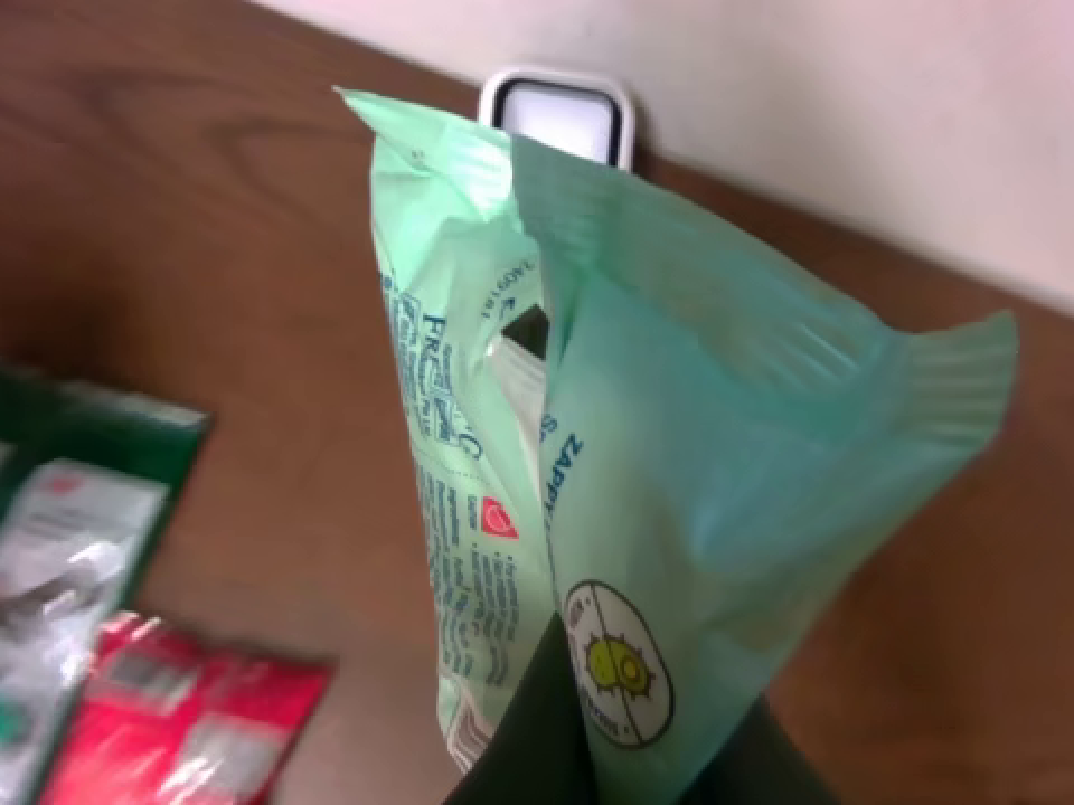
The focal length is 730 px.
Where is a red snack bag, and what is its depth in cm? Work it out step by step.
Pixel: (195, 707)
Opposite edges: (81, 706), (284, 762)
Size in the image = sqrt((284 - 81)**2 + (762 - 706)**2) = 211 px
Real size ~ 10.0 cm
Depth = focal length * real size / size in the image = 730 * 10.0 / 211 = 34.6 cm
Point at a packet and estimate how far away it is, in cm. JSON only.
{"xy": [101, 446], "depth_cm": 38.7}
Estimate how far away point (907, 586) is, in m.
0.456
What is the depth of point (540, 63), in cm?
47.1
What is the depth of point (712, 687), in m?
0.069
